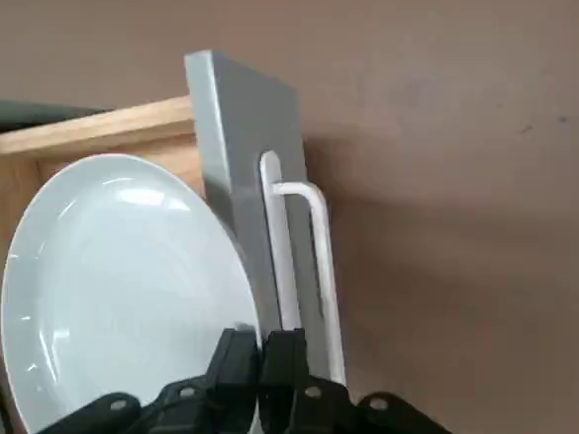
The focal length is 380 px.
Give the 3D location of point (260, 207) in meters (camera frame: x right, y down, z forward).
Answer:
(-0.018, -0.006, 0.234)

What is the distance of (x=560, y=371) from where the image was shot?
0.444m

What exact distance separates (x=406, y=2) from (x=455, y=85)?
10.7cm

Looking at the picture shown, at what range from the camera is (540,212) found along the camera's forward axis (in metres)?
0.421

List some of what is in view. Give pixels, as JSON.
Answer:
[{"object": "small round white-gray glossy plate", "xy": [117, 285]}]

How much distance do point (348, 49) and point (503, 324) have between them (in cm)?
37.7

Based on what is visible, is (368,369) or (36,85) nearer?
(368,369)

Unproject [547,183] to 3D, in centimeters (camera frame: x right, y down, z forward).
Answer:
(28.0, -3.6, 41.4)

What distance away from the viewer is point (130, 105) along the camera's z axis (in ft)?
1.862

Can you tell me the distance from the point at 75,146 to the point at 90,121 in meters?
0.061

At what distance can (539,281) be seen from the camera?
0.434m

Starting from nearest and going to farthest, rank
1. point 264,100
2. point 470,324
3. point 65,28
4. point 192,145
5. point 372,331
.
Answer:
point 264,100 → point 192,145 → point 470,324 → point 372,331 → point 65,28

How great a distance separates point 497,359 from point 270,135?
0.411 metres

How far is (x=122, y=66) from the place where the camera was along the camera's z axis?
0.559m

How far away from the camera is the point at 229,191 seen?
20.1 cm

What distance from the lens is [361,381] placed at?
53.0 centimetres

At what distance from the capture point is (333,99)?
1.545ft

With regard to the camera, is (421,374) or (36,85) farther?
(36,85)
